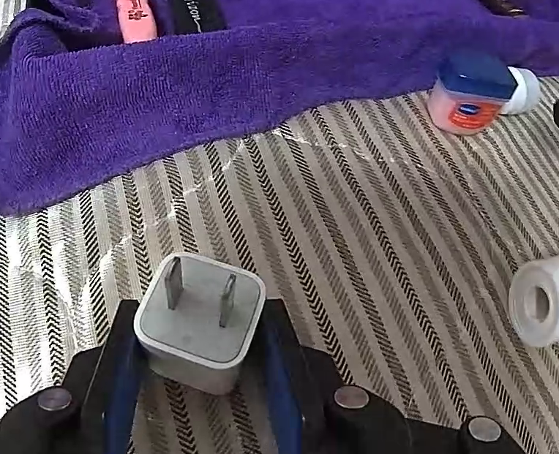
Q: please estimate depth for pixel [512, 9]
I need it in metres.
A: 0.251 metres from the camera.
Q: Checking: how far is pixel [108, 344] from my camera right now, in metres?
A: The depth is 0.094 metres.
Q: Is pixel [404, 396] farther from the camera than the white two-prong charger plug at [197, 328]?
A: Yes.
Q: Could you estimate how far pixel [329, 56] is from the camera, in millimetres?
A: Pixel [329, 56] sits about 161 millimetres away.
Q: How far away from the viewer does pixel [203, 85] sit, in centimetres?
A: I'd estimate 14.8 centimetres.
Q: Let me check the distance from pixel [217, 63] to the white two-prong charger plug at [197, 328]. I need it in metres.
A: It comes to 0.091 metres.
